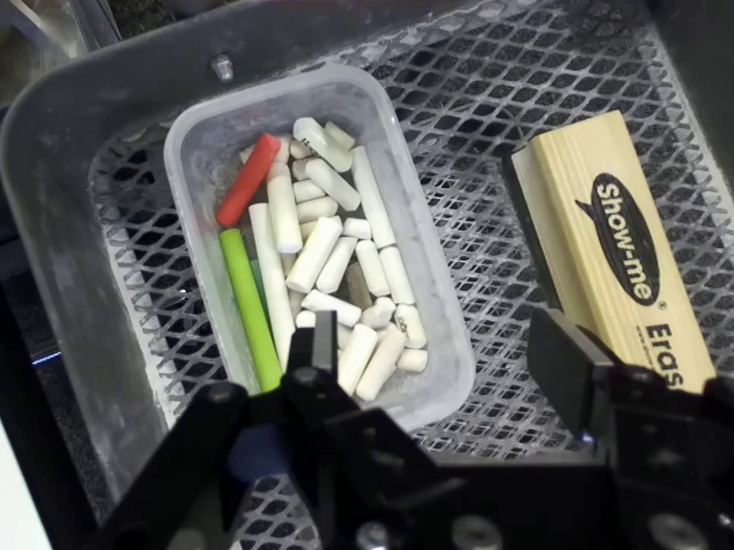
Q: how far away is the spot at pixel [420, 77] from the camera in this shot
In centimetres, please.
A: 25.2 cm
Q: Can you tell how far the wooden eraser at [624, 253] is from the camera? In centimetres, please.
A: 21.8 cm
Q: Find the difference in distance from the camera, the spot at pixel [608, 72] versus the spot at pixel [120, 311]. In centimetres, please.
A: 3.6 cm
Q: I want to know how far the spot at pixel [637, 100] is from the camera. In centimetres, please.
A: 26.0 cm
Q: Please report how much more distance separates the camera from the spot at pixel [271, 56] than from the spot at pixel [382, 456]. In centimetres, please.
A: 13.8 cm
